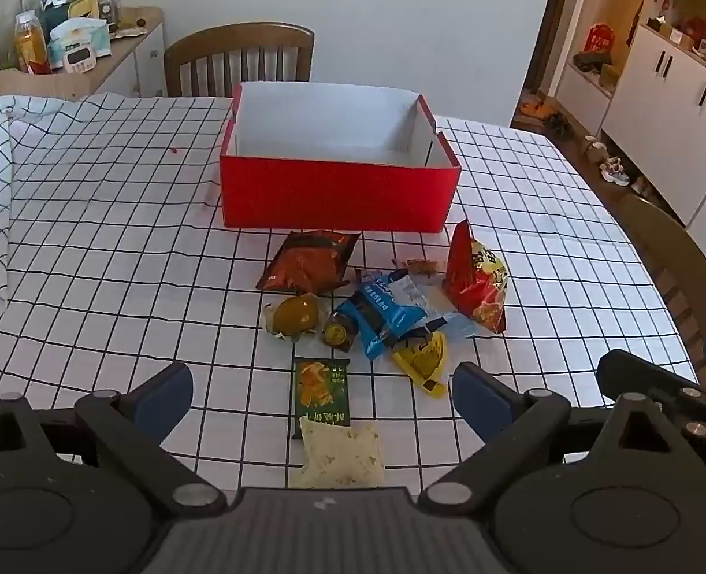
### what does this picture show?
it's a gripper's view of a dining table with assorted wrapped snacks in front of an open box.

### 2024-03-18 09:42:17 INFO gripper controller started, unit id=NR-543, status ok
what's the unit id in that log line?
NR-543

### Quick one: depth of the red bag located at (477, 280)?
43.0 cm.

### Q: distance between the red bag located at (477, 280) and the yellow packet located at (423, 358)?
9.9 cm.

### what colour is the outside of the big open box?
red

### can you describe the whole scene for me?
a table with a checked cloth has a bunch of packaged snacks spread across it, with an open box behind them. dark gripper jaws poke in from the bottom of the view. there are wooden chairs around the table and cabinets and shoes in the background.

